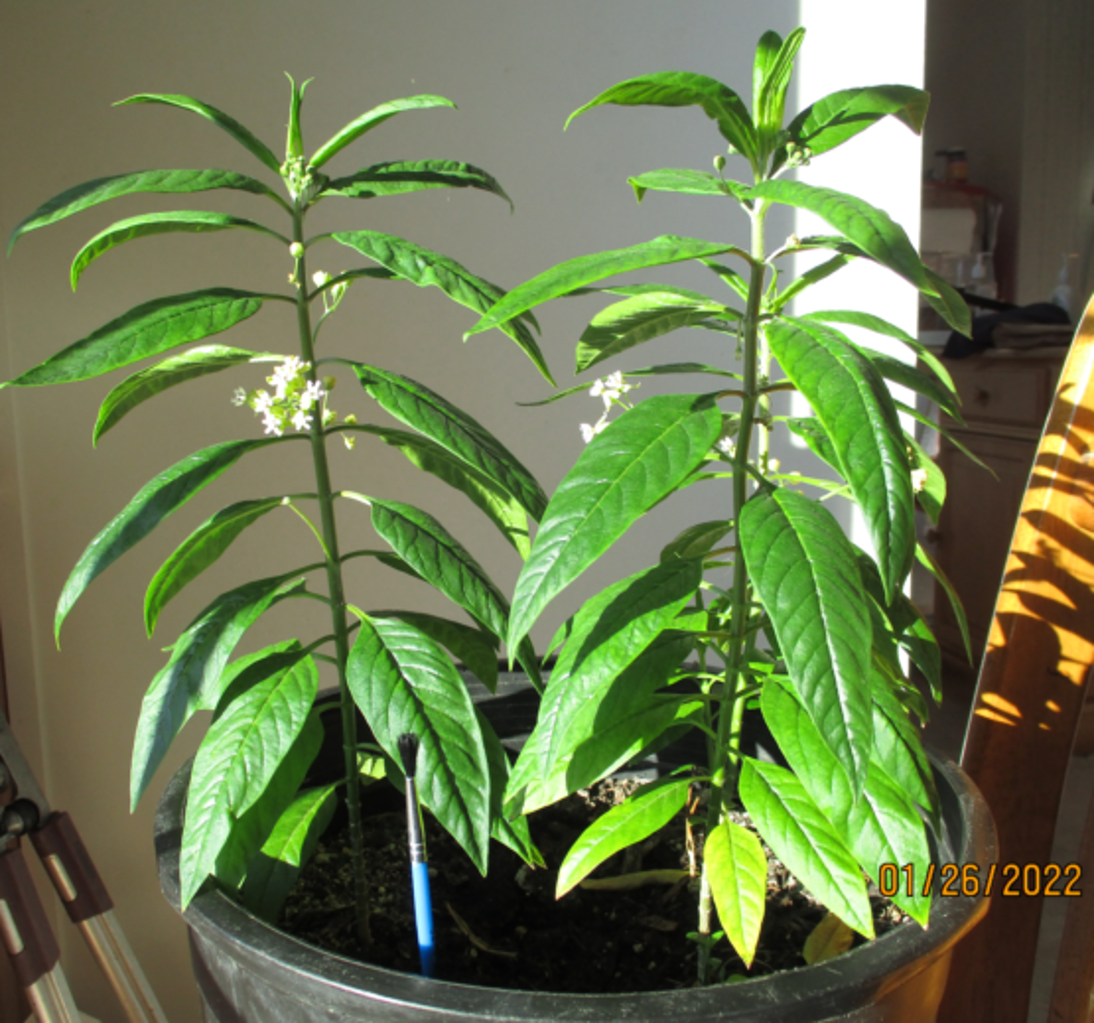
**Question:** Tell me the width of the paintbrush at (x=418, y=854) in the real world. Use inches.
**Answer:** Just about 0.3 in.

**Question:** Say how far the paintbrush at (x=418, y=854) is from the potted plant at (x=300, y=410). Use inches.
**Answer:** Close to 10.0 in.

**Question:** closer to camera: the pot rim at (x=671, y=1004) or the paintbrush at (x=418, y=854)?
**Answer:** The pot rim sits closer.

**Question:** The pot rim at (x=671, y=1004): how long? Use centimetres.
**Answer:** Best guess, 38.5 cm.

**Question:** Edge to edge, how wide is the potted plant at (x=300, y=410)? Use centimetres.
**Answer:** Somewhere near 26.1 cm.

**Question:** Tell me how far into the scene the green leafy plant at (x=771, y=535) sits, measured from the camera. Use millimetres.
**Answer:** The camera is 635 mm from the green leafy plant at (x=771, y=535).

